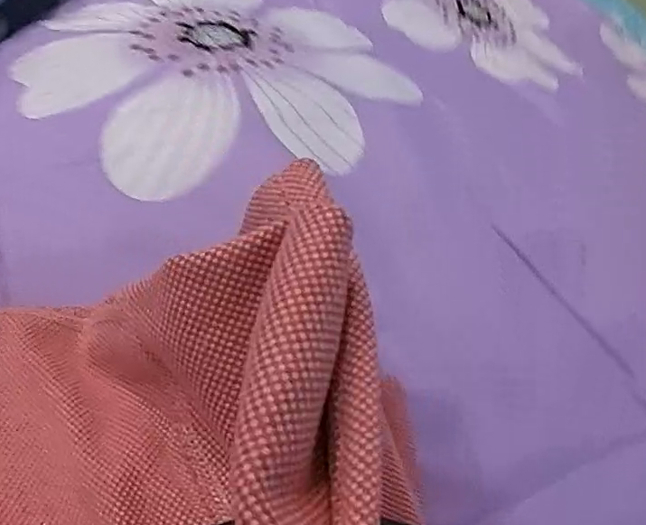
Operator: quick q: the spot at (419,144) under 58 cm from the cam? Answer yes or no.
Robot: yes
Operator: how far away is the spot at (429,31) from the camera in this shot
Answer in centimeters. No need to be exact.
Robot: 48
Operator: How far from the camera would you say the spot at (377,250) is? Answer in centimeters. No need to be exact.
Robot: 23
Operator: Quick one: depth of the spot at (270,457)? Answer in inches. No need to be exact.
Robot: 3
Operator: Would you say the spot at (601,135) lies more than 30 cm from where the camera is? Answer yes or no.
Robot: yes
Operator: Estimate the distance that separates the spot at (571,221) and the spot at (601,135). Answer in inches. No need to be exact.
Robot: 7
